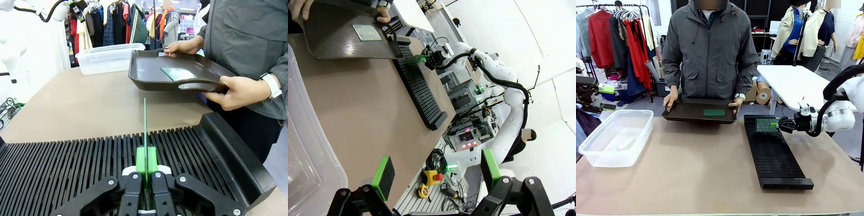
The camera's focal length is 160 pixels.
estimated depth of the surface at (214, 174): 19.6 cm
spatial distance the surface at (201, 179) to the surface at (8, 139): 43.5 cm
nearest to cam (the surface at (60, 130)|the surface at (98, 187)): The surface at (98, 187)
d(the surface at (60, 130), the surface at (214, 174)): 32.6 cm
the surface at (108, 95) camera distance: 49.6 cm
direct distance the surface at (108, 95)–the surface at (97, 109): 8.8 cm
